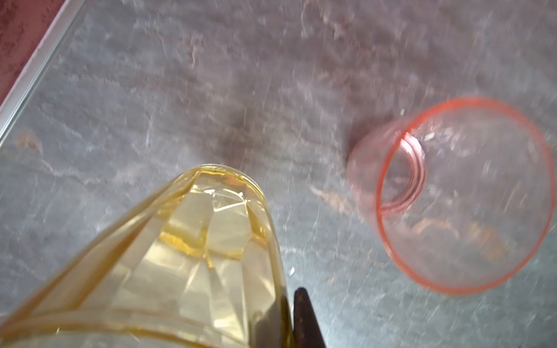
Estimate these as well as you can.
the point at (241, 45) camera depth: 19 centimetres.
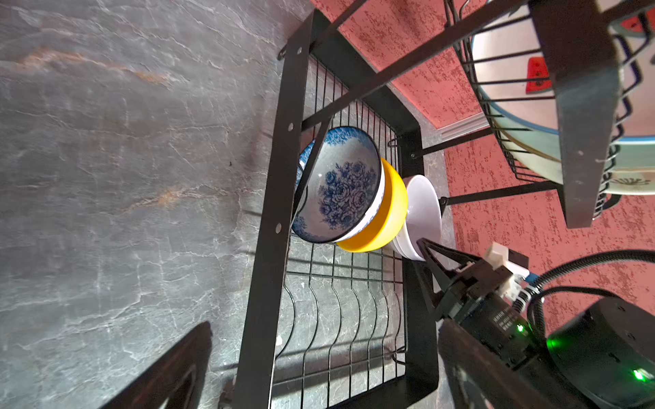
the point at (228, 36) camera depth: 26 centimetres.
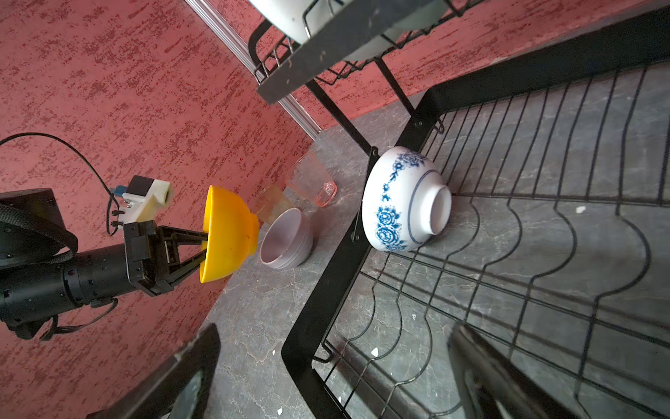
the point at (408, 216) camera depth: 23 centimetres.
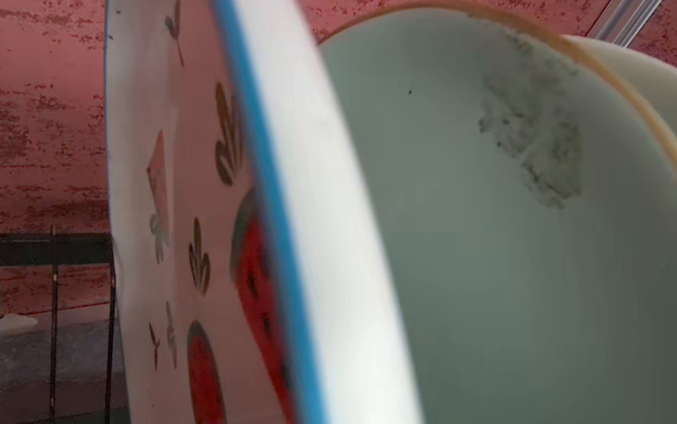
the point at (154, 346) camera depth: 15 centimetres.
